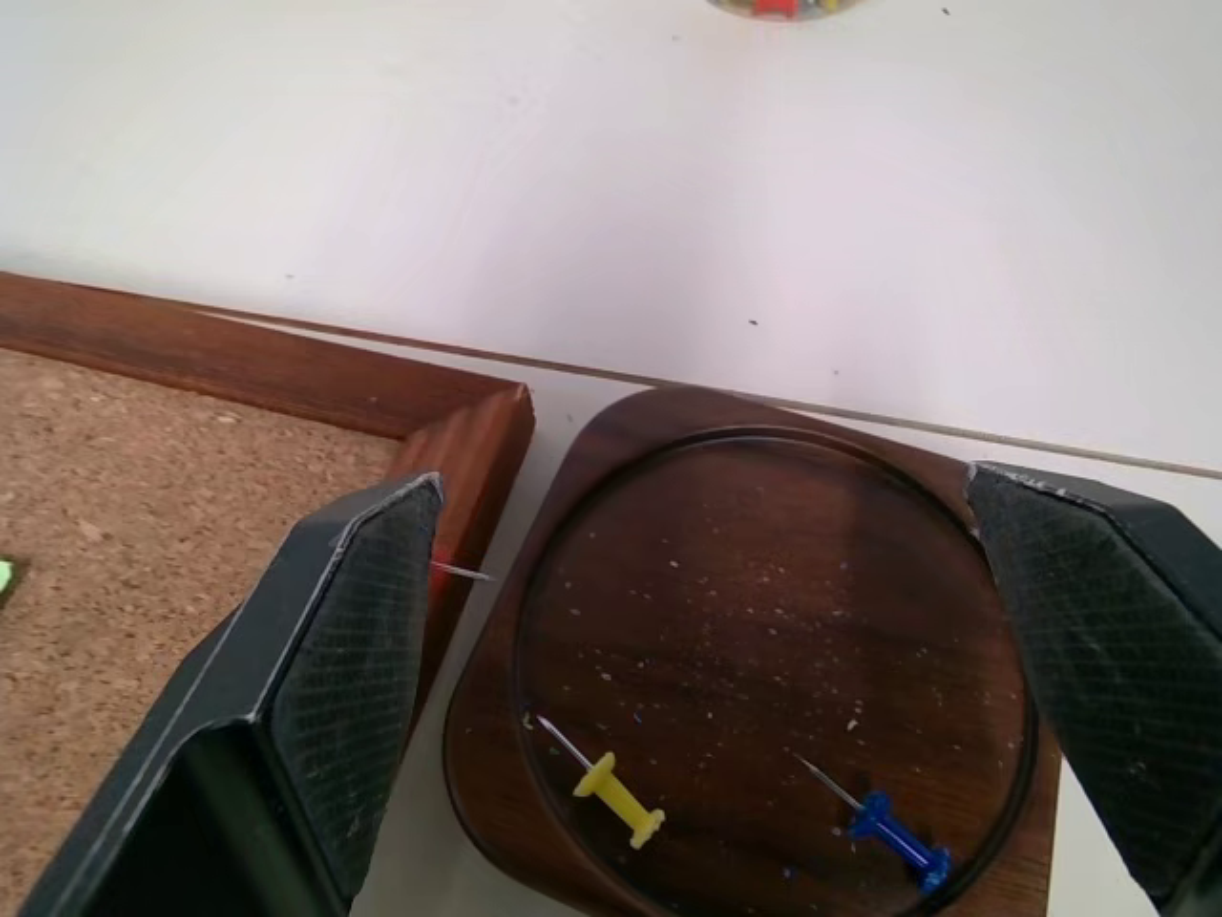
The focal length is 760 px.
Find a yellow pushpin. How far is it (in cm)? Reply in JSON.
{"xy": [600, 782], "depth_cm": 12.0}
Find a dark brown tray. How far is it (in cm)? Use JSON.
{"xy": [749, 583], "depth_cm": 13.9}
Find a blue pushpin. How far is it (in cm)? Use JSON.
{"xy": [871, 822], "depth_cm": 11.8}
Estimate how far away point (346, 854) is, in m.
0.068
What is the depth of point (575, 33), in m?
0.241
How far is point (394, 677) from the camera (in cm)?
8.1
